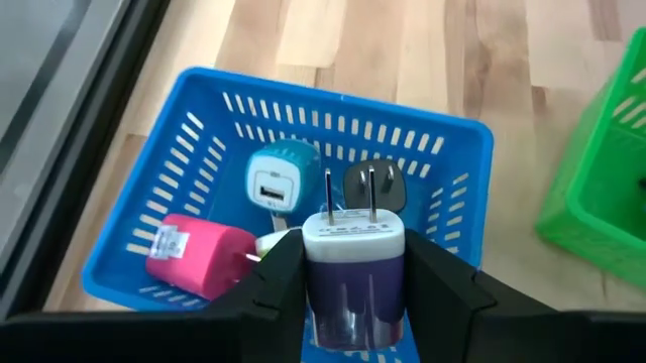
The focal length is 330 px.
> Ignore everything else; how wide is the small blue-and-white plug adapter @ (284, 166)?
1.3 inches
